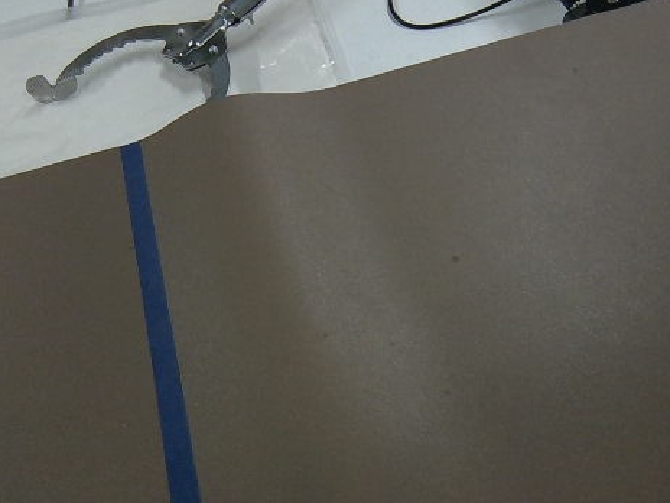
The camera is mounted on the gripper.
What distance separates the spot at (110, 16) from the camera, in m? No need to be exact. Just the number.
0.57

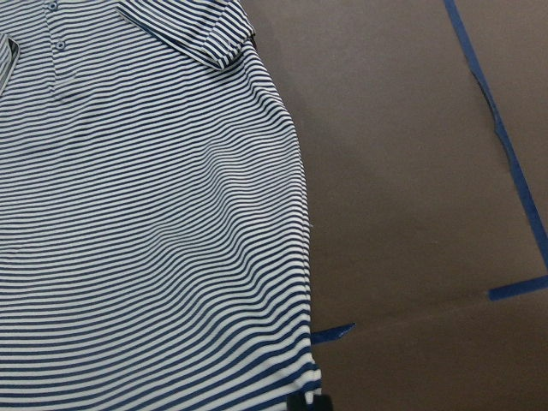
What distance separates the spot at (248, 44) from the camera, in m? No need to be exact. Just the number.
0.38

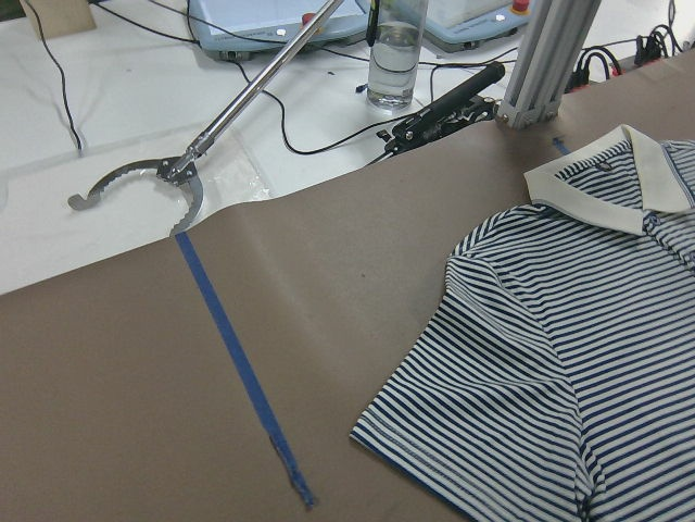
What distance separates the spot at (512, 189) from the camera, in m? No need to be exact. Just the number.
0.51

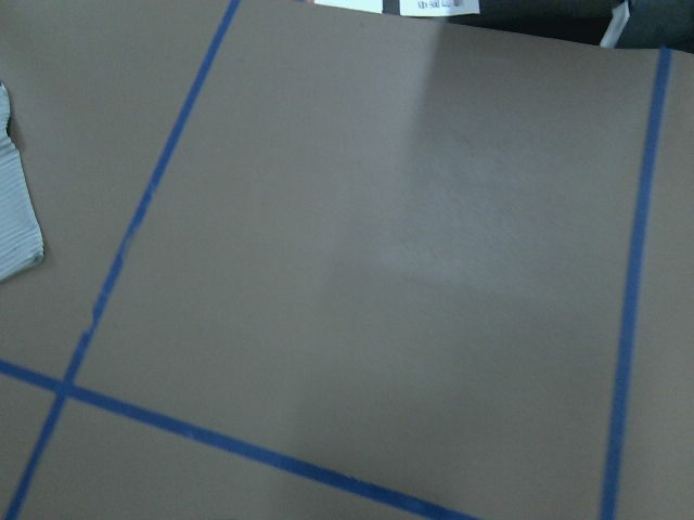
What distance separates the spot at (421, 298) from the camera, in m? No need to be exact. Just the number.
0.38

